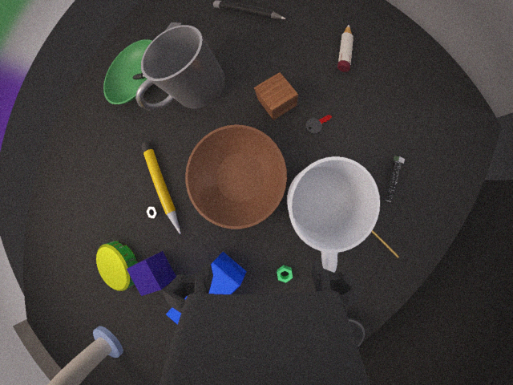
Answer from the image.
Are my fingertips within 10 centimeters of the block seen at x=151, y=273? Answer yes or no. No.
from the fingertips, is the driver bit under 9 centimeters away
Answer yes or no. No.
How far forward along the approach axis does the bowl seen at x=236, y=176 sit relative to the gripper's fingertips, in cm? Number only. 12.7
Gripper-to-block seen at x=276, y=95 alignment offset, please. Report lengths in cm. right 1.8; up 14.2
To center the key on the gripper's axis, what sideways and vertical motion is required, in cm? right 7.1; up 10.9
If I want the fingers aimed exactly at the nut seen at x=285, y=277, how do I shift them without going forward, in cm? right 3.4; down 8.3
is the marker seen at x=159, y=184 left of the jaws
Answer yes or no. Yes.
